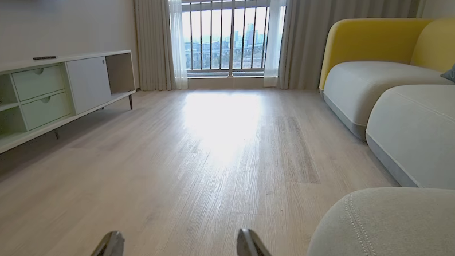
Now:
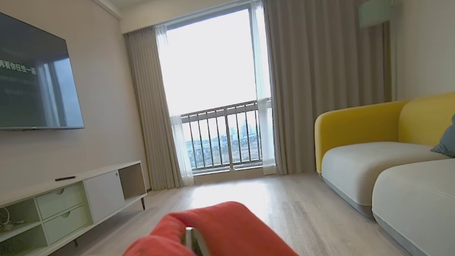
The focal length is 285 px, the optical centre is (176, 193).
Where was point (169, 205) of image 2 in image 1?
[159, 107]
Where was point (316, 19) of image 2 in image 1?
out of view
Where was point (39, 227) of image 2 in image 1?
[16, 109]
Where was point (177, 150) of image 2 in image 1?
[173, 45]
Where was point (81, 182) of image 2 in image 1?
[63, 64]
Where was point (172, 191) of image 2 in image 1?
[162, 93]
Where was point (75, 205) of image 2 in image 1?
[56, 91]
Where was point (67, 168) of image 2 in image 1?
[47, 48]
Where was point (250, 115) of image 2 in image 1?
[260, 12]
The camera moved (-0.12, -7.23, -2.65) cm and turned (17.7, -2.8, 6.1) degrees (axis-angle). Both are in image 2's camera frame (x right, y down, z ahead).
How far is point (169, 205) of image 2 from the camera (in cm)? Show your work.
In image 1: (159, 107)
Lens distortion: small
Without the rotation = (159, 107) rotated by (-17.7, 2.8, -6.1) degrees = (169, 199)
Shift in y = 199 - 205 = -6 px, too small to triangulate
Depth ~ 278.7 cm
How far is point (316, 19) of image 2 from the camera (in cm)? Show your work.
In image 1: out of view, so can't triangulate
Depth ~ 293.4 cm
